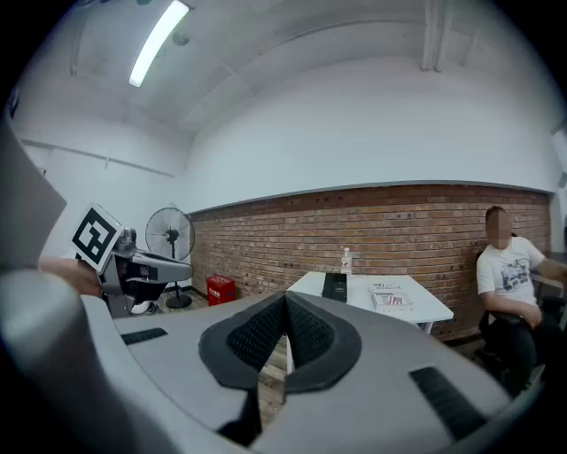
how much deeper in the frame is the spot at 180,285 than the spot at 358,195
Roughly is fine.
about 103 cm
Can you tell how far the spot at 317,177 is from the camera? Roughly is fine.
about 102 cm
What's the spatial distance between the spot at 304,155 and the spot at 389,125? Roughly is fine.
about 77 cm
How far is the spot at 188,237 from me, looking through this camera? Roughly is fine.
about 217 cm
